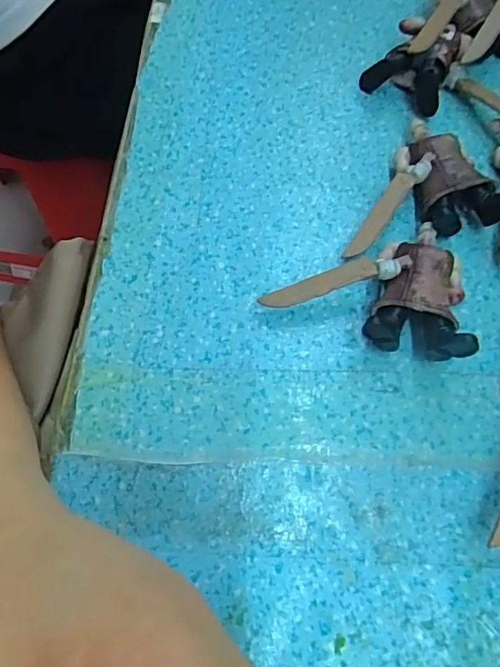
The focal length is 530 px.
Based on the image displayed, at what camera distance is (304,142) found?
252 mm

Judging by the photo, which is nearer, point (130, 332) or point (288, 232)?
point (130, 332)

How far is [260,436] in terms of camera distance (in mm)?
191

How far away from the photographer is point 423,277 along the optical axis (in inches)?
8.01

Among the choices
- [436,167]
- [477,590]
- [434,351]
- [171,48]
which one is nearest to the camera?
[477,590]

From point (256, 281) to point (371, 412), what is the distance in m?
0.069

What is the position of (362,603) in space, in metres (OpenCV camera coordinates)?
(0.036, 0.086, 0.169)

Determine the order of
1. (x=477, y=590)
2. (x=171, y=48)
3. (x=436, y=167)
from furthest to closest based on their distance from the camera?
(x=171, y=48) > (x=436, y=167) > (x=477, y=590)

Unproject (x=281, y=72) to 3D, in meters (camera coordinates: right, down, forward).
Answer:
(0.016, -0.129, 0.270)

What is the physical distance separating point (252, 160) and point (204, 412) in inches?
4.76

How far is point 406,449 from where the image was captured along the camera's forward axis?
0.192 m

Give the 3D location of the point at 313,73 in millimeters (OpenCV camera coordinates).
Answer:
(32, -130, 272)

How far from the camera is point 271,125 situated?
0.838ft

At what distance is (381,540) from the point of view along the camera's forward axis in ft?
0.582

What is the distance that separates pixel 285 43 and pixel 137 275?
0.153 m

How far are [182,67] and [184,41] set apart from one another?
0.055 ft

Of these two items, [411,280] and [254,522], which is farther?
[411,280]

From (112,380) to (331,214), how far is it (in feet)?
0.387

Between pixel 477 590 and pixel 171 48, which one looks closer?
pixel 477 590

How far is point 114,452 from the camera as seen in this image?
0.600ft

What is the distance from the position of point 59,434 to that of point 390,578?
0.123 meters

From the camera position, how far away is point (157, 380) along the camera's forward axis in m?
0.197

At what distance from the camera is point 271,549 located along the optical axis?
6.83 inches
